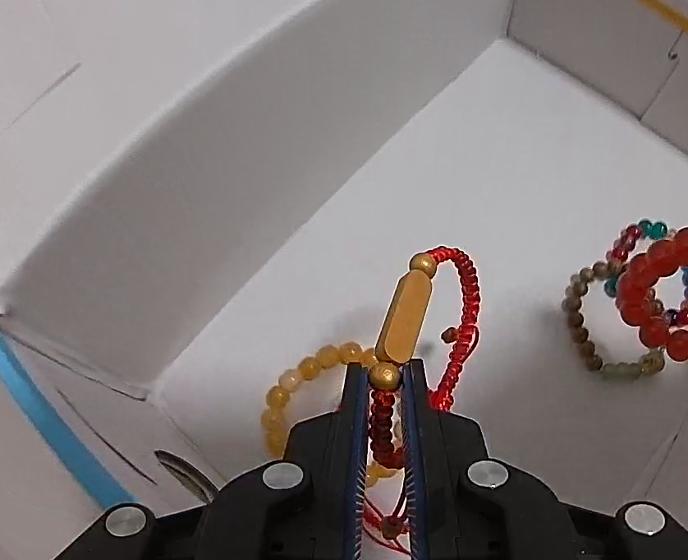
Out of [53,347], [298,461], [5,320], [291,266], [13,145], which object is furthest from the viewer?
[13,145]

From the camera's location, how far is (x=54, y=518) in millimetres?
200

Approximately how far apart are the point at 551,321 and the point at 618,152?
12.8 cm

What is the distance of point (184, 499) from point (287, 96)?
0.479 feet

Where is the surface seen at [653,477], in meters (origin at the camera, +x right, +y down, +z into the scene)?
(0.150, 0.099, 0.201)

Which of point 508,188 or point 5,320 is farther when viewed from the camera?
point 508,188

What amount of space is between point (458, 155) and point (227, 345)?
162 mm

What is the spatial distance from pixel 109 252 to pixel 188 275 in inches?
1.98

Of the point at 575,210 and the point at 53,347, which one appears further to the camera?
the point at 575,210

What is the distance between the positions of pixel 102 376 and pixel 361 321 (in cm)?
12.0

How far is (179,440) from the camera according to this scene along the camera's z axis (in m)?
0.21

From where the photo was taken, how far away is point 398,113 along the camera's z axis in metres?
0.27

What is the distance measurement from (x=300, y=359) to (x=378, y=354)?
11.4 centimetres

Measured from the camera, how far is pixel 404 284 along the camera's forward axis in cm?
13.4

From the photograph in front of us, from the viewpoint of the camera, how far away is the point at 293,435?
0.10 meters

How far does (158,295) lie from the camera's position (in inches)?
7.52

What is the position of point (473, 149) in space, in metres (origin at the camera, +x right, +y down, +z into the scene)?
(0.074, -0.075, 0.277)

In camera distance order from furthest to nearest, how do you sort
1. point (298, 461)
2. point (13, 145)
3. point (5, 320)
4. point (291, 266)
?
point (13, 145) > point (291, 266) > point (5, 320) > point (298, 461)

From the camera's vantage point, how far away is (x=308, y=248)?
0.833 ft

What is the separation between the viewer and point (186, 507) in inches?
5.49

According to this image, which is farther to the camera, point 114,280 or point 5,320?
point 114,280

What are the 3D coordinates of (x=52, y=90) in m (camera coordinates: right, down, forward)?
(-0.204, -0.127, 0.290)

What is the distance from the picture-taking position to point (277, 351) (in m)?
0.23
